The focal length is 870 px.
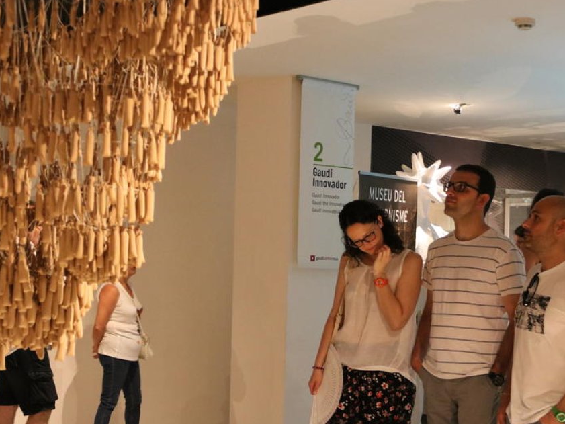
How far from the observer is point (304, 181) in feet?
20.9

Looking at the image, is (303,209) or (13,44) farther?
(303,209)

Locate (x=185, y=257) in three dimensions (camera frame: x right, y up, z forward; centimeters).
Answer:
(-81, -38, 724)

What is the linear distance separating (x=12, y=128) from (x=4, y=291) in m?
0.33

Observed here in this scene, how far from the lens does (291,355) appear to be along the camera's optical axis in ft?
20.6

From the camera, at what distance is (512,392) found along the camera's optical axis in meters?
3.50

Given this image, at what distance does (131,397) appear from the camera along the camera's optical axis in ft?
19.4

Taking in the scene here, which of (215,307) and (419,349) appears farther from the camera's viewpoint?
(215,307)

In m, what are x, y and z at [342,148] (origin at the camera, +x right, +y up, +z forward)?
(0.46, 0.48, 6.62)

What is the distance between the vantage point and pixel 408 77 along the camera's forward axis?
21.0 ft

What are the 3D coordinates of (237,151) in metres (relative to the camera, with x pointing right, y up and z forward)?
(-0.34, 0.46, 6.60)

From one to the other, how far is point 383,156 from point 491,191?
4881 mm

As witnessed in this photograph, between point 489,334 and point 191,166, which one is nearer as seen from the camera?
point 489,334

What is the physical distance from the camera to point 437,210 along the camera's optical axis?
9445 mm

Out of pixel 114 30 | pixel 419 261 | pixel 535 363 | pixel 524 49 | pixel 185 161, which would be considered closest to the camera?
pixel 114 30

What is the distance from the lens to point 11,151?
1663 millimetres

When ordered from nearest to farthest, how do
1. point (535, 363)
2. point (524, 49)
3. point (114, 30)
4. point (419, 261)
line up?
1. point (114, 30)
2. point (535, 363)
3. point (419, 261)
4. point (524, 49)

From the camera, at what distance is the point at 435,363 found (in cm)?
395

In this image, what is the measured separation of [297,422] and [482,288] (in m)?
2.82

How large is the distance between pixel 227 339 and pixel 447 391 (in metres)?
3.89

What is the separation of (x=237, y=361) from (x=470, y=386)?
2.96 meters

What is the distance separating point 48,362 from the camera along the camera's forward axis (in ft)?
16.5

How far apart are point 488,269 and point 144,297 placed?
12.2ft
